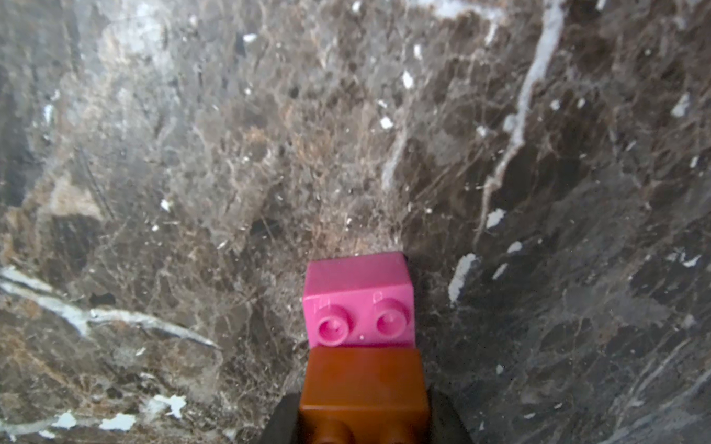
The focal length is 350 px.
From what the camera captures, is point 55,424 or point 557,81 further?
point 55,424

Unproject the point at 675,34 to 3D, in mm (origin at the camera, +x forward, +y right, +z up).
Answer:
(94, 88, 48)

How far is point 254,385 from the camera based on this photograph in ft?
0.452

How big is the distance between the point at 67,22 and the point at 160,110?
28mm

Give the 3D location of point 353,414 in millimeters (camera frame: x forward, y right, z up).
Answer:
(86, 0, -43)

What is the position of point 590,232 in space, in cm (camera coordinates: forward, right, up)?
(11.7, 7.9, -0.3)

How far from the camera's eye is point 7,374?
0.132 m

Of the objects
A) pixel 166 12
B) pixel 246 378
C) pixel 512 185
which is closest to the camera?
pixel 166 12

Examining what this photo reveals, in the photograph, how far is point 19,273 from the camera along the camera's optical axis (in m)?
0.116

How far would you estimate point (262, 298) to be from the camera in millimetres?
123

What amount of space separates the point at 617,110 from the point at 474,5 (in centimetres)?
5.2

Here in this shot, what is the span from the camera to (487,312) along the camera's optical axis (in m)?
0.128

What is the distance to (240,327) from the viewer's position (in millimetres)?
127

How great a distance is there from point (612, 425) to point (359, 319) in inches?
5.30

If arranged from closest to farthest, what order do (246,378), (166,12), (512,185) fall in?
(166,12), (512,185), (246,378)

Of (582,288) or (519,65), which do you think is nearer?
(519,65)

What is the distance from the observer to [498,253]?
4.69 inches

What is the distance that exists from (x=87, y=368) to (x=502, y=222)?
0.512ft

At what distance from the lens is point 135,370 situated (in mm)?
133

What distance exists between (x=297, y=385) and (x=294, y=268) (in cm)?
4.9

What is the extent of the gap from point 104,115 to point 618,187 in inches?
6.11

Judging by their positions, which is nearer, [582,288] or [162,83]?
[162,83]

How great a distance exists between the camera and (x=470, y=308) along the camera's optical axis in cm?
12.7
